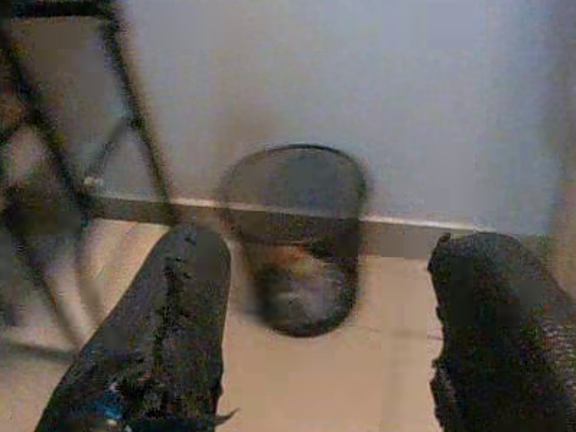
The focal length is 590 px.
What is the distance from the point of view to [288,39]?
2.805 feet

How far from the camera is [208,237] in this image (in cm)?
9.4

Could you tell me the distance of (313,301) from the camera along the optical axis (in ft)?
3.102

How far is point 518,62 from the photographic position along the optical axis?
31.33 inches

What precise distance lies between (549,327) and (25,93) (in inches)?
40.35

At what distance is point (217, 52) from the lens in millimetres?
896

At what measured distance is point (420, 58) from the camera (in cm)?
82.5

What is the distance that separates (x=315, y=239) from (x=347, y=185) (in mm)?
127

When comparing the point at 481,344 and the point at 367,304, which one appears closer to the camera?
the point at 481,344

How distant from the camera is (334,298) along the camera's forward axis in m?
0.950

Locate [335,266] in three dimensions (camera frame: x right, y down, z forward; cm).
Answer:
(7.6, 8.0, 93.1)

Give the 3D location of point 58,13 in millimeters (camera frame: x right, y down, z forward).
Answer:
(-333, -293, 837)

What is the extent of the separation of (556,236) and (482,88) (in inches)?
10.12

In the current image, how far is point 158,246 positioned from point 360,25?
79.0 centimetres

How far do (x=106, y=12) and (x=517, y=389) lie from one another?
2.938ft

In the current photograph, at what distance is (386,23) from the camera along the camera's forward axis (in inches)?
31.87

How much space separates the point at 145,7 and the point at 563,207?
697mm

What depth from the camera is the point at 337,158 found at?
0.942 m

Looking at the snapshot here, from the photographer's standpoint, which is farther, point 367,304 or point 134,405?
point 367,304

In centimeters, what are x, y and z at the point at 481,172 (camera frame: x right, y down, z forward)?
(30.1, -6.7, 90.2)
